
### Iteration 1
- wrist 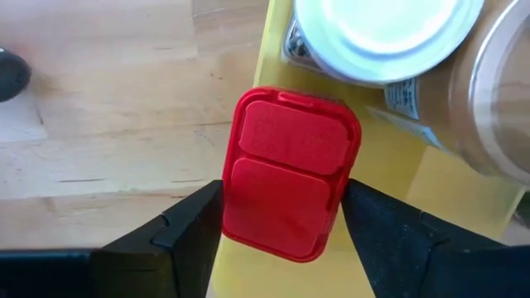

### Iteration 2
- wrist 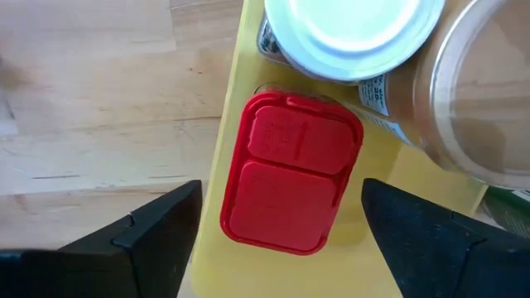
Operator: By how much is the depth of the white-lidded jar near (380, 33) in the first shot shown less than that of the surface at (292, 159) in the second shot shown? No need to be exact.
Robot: 4 centimeters

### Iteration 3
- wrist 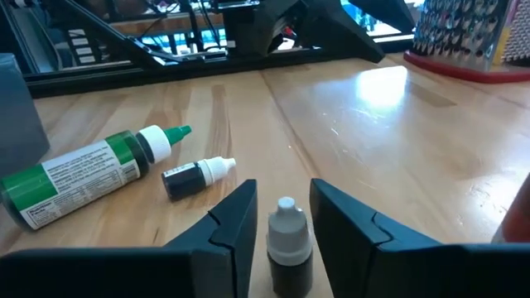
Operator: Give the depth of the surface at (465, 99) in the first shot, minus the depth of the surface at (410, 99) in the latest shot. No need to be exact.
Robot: -21 centimeters
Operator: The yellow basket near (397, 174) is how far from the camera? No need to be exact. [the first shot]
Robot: around 18 centimeters
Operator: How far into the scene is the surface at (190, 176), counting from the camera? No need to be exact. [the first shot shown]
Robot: around 20 centimeters
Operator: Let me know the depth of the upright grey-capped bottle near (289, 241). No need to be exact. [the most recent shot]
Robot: around 10 centimeters
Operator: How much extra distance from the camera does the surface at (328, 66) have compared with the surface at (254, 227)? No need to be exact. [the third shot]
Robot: around 30 centimeters
